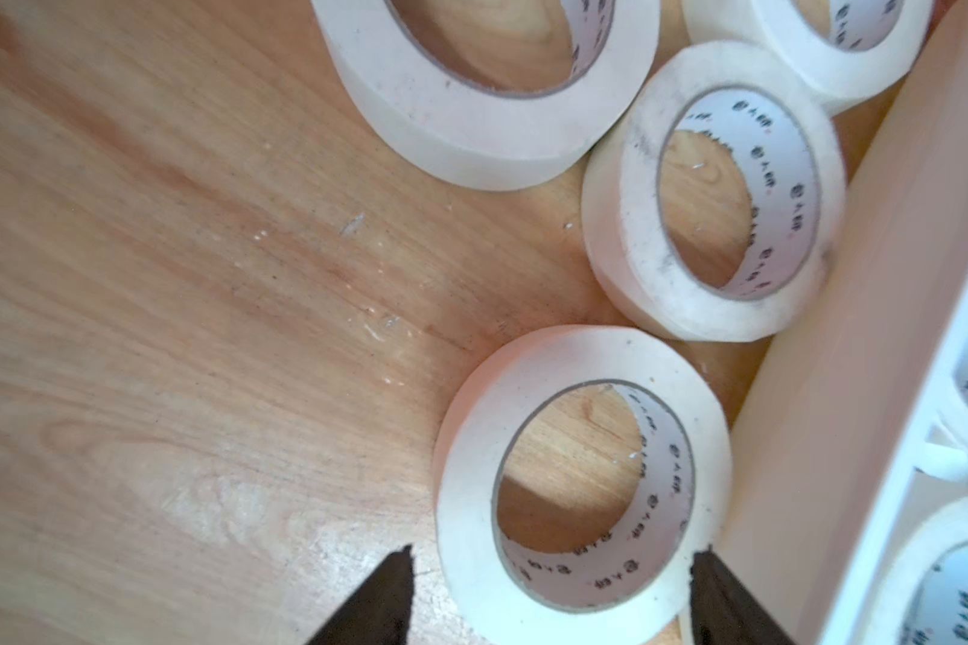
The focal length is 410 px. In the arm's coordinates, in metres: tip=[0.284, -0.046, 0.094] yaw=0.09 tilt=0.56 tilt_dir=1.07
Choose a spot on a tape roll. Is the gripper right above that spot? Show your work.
Tape roll: at (582, 604)
Spot straight below the gripper: (502, 498)
Error right in the picture ≈ 0.030 m
Error up in the picture ≈ -0.043 m
Picture right, in the arm's axes = (cos(yaw), sin(yaw)) = (cos(0.09), sin(0.09)) = (0.996, 0.090)
Picture up, in the arm's axes = (-sin(yaw), cos(yaw)) = (-0.090, 0.996)
Move = error right × picture right + error up × picture up = 0.030 × (0.996, 0.090) + (-0.043) × (-0.090, 0.996) = (0.034, -0.040) m
Target = tip + move = (0.284, -0.046) + (0.034, -0.040) = (0.318, -0.086) m
Length of the move = √(0.034² + (-0.040)²) = 0.052 m
Lined up (within 0.02 m)? 0.052 ≥ 0.02, so no
